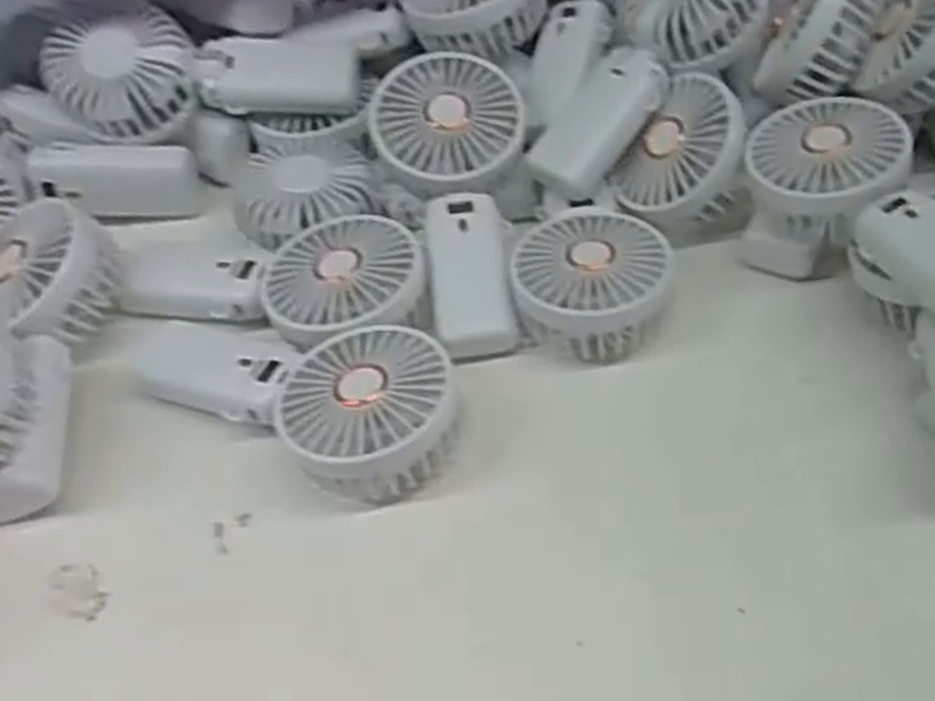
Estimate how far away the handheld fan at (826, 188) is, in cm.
56.6
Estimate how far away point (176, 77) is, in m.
0.597
